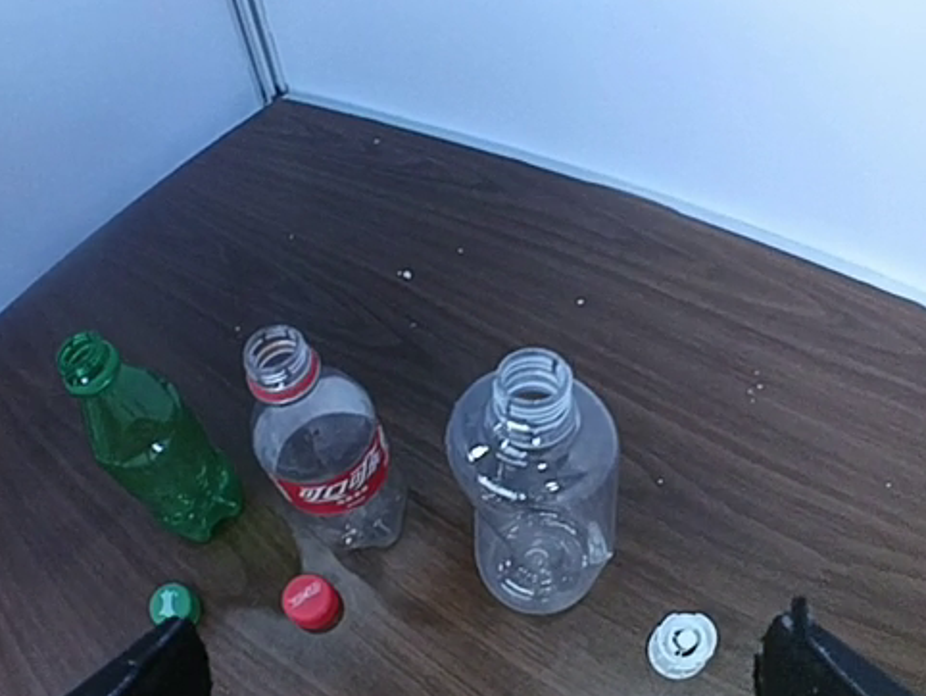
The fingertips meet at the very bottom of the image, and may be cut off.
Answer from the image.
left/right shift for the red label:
Left 7 cm.
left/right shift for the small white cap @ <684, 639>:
Right 10 cm.
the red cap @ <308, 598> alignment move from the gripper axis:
Left 9 cm / down 19 cm.
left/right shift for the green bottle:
Left 17 cm.
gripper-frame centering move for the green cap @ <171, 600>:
Left 18 cm / down 20 cm.
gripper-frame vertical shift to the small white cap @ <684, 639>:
Down 17 cm.
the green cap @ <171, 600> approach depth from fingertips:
17 cm.
